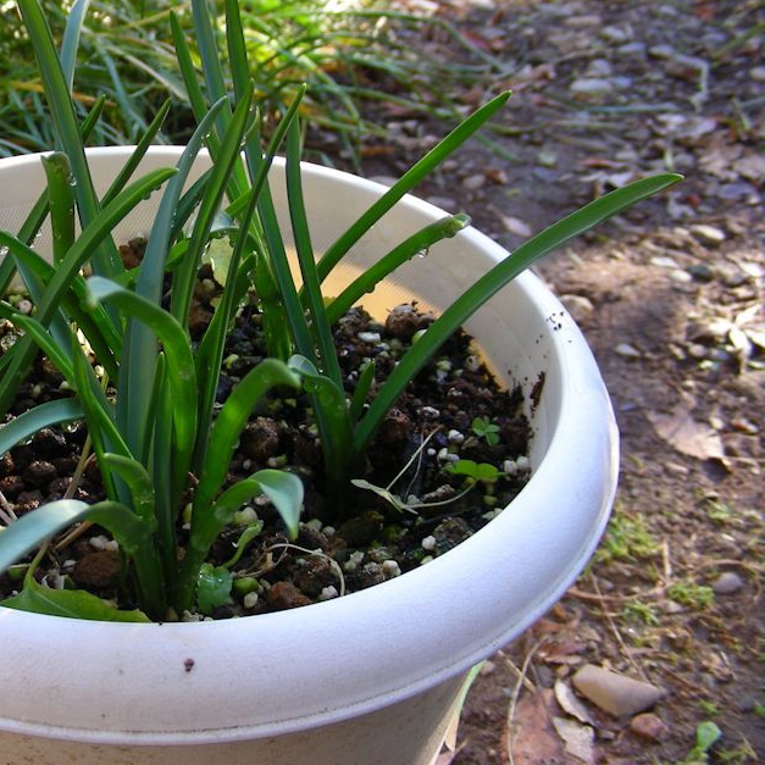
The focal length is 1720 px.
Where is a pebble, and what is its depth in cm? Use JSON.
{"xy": [615, 691], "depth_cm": 73.7}
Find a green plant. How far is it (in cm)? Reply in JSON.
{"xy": [112, 321], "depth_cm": 57.8}
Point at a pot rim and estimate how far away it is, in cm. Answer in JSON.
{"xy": [159, 658], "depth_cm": 47.3}
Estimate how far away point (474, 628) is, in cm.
49.0
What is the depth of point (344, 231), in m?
0.651
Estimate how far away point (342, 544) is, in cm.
57.8
